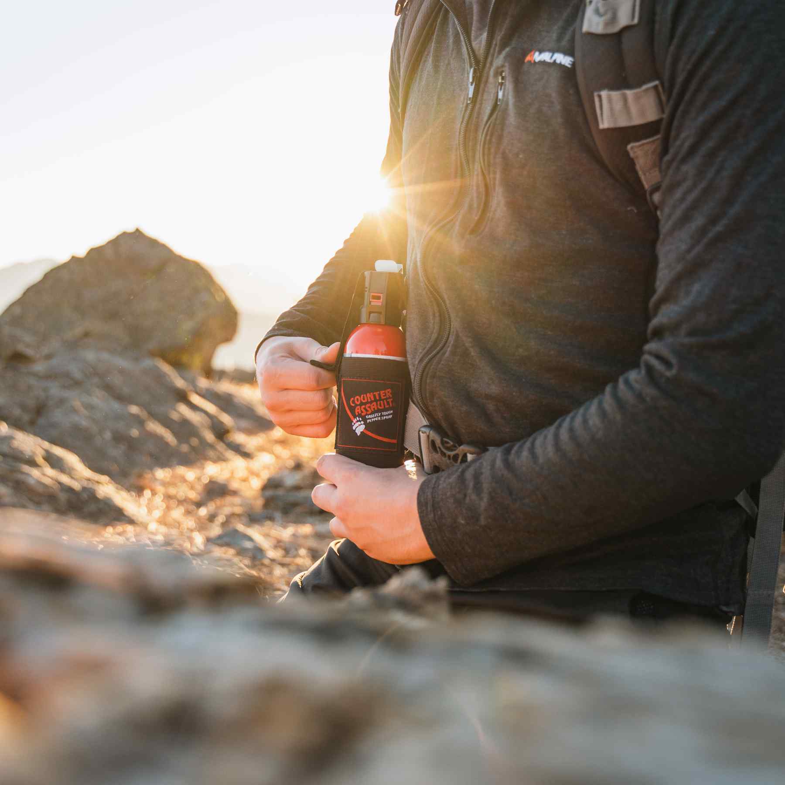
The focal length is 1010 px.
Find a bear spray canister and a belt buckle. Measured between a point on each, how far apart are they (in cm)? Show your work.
Bear spray canister: at (374, 374), depth: about 109.5 cm
Belt buckle: at (443, 451), depth: about 104.2 cm
Difference in the image plane: about 10.7 cm
Depth difference = 109.5 - 104.2 = 5.3 cm
Total distance = sqrt(difference in the image plane^2 + depth difference^2) = sqrt(10.7^2 + 5.3^2) = 11.9 cm
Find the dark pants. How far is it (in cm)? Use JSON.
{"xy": [529, 602], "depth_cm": 91.8}
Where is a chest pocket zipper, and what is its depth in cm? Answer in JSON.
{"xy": [486, 158], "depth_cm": 100.9}
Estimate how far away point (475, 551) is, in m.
0.920
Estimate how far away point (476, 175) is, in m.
1.024
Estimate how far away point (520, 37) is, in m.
1.003
